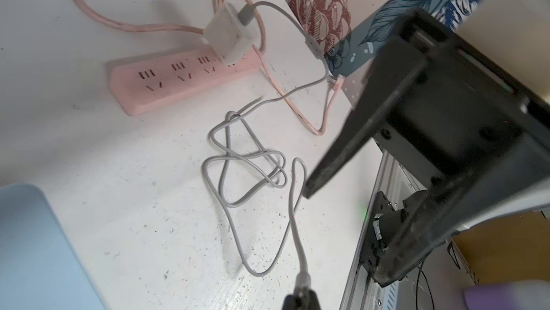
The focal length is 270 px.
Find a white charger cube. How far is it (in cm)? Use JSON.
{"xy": [230, 38], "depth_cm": 35.2}
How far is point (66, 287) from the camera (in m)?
0.18
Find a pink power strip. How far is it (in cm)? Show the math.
Position in the image: (153, 83)
Edge pixels: (180, 52), (189, 96)
Apparent size = sqrt((189 - 180)**2 + (96 - 52)**2) = 45 px
Real size ~ 5.1 cm
Distance = focal length * real size / apparent size = 270 * 5.1 / 45 = 30.6 cm
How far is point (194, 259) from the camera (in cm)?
27.7
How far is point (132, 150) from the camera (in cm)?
27.4
